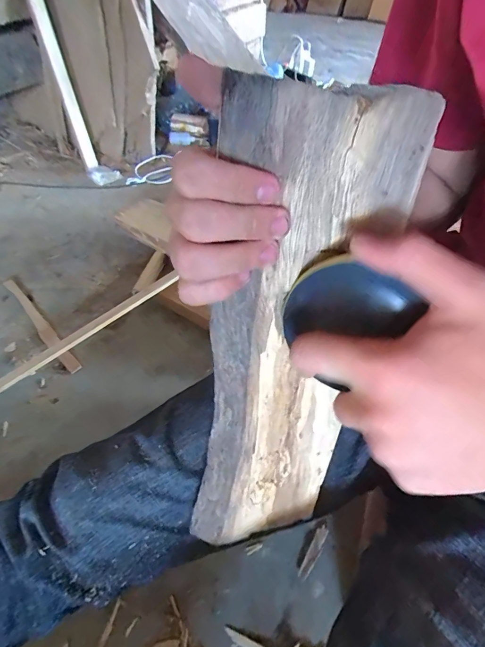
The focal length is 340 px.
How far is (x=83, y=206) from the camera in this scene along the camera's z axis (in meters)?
0.92

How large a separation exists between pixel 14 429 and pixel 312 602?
0.49 meters

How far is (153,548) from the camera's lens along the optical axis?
0.31 meters

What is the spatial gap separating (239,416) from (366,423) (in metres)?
0.10

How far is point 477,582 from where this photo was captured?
0.686ft

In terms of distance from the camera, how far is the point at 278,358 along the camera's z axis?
23.8 cm

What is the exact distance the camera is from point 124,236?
848mm

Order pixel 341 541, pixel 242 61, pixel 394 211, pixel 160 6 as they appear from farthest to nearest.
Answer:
1. pixel 242 61
2. pixel 160 6
3. pixel 341 541
4. pixel 394 211

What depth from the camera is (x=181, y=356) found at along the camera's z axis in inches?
24.82

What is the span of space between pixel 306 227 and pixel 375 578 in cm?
25.4

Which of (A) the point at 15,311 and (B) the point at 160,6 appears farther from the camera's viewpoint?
(B) the point at 160,6

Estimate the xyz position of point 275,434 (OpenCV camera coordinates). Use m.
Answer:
(0.026, 0.086, 0.269)

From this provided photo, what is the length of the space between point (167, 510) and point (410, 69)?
42.4cm

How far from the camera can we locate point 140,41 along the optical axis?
35.16 inches

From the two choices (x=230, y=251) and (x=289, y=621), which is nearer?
(x=230, y=251)

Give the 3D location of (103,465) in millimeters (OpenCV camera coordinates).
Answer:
(-131, 134, 325)

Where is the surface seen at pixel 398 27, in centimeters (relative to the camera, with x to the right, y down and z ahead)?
(12.2, -23.1, 27.0)

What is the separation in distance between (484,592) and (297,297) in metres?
0.21

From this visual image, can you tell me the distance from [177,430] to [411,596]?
0.21 metres

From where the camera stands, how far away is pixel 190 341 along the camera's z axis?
25.48 inches

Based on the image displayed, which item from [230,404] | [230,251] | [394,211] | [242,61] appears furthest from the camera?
[242,61]

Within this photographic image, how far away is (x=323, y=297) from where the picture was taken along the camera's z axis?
193 millimetres

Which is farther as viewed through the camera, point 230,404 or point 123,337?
point 123,337
